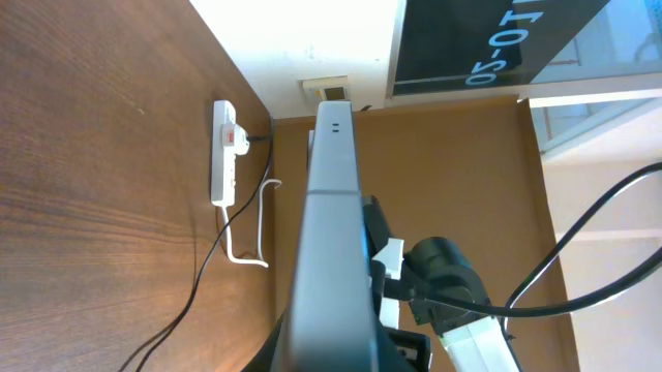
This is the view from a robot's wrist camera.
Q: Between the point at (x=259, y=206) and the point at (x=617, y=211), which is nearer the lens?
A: point at (x=259, y=206)
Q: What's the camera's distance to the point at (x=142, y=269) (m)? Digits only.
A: 0.413
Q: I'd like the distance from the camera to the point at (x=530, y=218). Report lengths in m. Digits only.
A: 0.925
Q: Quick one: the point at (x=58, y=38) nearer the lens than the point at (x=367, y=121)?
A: yes
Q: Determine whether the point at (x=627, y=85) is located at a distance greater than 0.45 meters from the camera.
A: yes
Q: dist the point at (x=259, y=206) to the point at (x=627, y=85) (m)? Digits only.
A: 1.146
